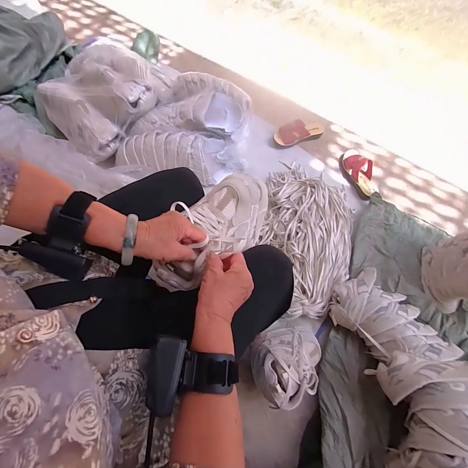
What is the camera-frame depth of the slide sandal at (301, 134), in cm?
101.1
